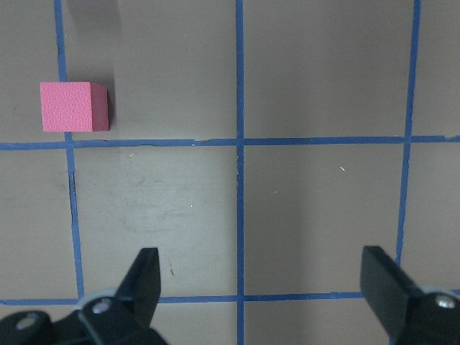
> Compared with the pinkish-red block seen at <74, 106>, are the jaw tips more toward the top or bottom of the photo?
bottom
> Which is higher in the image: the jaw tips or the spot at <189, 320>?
the jaw tips
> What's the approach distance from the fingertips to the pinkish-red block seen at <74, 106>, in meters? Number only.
0.259
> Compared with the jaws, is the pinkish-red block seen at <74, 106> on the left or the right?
left
